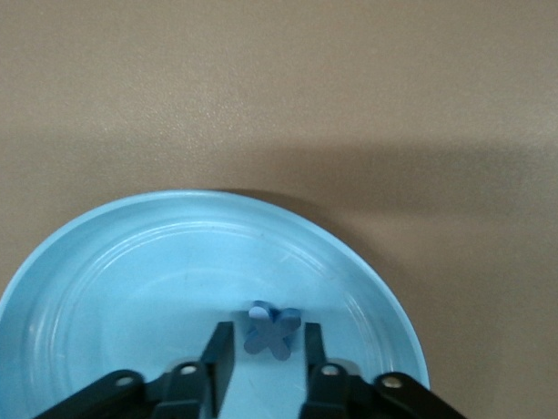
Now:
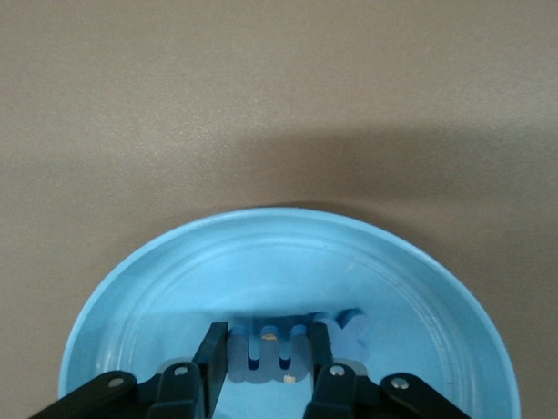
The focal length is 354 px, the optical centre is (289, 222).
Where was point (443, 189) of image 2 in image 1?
[382, 189]
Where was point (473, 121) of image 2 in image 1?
[414, 126]
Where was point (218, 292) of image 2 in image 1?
[157, 271]
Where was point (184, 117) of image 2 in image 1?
[135, 96]
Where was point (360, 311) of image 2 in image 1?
[293, 302]
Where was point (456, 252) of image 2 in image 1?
[390, 252]
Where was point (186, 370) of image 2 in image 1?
on the gripper
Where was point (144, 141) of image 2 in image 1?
[95, 116]
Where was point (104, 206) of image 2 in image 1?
[51, 176]
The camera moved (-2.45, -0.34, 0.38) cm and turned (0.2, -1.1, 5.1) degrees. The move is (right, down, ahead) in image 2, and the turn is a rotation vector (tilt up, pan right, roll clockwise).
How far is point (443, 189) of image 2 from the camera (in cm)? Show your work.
Same point in image 1: (382, 189)
Lens distortion: small
Corrected for the turn = (382, 189) rotated by (-0.2, 1.1, -5.1) degrees = (386, 182)
Disparity in x = 386 - 443 = -57 px
Pixels from centre = 386 - 289 = 97 px
Depth = (focal length * move right - pixels from centre * move ahead) / disparity = (354 * (-2.45) - 97 * 0.38) / (-57) = (-867.3 - 36.86) / (-57) = -904.16 / (-57) = 15.9 cm
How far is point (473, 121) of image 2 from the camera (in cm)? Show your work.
Same point in image 1: (414, 126)
Lens distortion: small
Corrected for the turn = (414, 126) rotated by (-0.2, 1.1, -5.1) degrees = (413, 116)
Disparity in x = 413 - 473 = -60 px
Pixels from centre = 413 - 289 = 124 px
Depth = (focal length * move right - pixels from centre * move ahead) / disparity = (354 * (-2.45) - 124 * 0.38) / (-60) = (-867.3 - 47.12) / (-60) = -914.42 / (-60) = 15.2 cm
